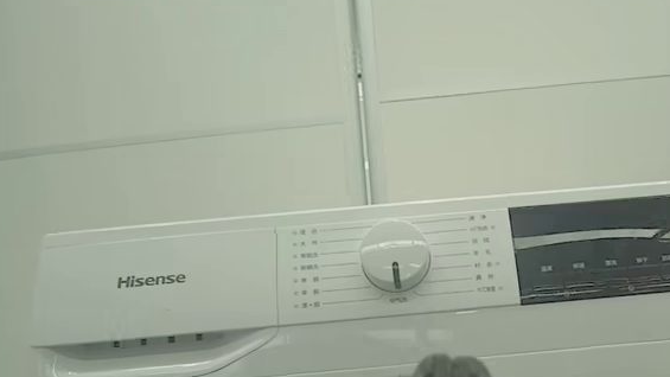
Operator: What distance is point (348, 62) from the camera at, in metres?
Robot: 1.065 m
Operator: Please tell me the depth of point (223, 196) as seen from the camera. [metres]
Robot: 1.060 m
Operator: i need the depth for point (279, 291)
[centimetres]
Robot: 43.2 cm
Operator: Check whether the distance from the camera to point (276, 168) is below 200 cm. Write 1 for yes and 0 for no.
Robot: 1
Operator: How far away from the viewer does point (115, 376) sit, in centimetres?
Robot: 43.6 cm
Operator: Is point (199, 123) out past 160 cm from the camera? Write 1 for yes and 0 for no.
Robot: 0
